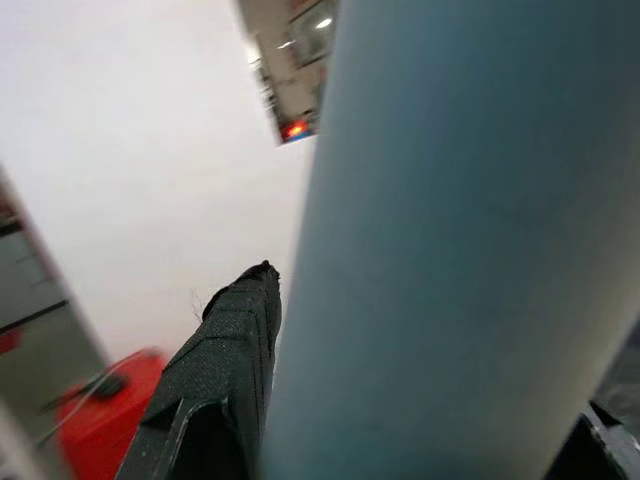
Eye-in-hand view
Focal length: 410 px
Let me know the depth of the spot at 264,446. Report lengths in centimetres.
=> Roughly 6.5 cm from the viewpoint.
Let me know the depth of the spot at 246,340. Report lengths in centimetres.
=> Roughly 6.8 cm from the viewpoint.
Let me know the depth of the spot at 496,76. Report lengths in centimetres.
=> Roughly 4.0 cm from the viewpoint.
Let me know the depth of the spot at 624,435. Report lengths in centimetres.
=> Roughly 6.3 cm from the viewpoint.
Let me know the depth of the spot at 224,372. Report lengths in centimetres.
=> Roughly 6.4 cm from the viewpoint.
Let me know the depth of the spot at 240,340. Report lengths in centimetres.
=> Roughly 6.8 cm from the viewpoint.
